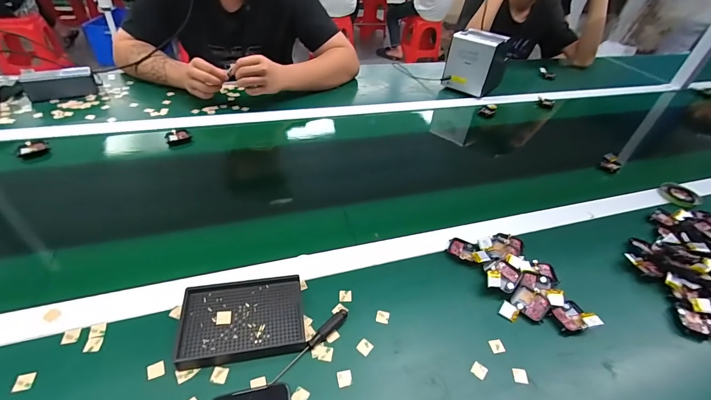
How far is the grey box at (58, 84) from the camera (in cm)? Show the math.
Edge pixels: (21, 87), (96, 81)
True span across the view ≈ 17.5 cm
Apparent span = √((96 − 21)² + (87 − 81)²) = 75 px
Focal length ≈ 340 px
Distance = focal length × true span ÷ apparent span = 340 × 17.5 ÷ 75 = 79.3 cm
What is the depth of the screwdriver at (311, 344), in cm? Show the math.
Edge pixels: (269, 385), (347, 310)
True span across the view ≈ 12.3 cm
Apparent span = √((347 − 269)² + (385 − 310)²) = 108 px
Distance = focal length × true span ÷ apparent span = 340 × 12.3 ÷ 108 = 38.7 cm
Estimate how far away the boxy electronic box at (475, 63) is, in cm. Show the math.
Edge pixels: (485, 31), (467, 94)
True span across the view ≈ 18.9 cm
Apparent span = √((485 − 467)² + (94 − 31)²) = 66 px
Distance = focal length × true span ÷ apparent span = 340 × 18.9 ÷ 66 = 97.4 cm
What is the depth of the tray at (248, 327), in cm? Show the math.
Edge pixels: (179, 331), (303, 317)
True span across the view ≈ 14.9 cm
Apparent span = √((303 − 179)² + (331 − 317)²) = 125 px
Distance = focal length × true span ÷ apparent span = 340 × 14.9 ÷ 125 = 40.5 cm
